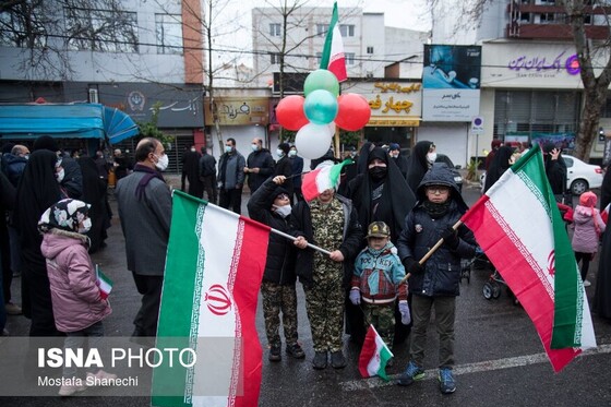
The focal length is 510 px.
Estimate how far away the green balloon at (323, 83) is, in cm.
464.5
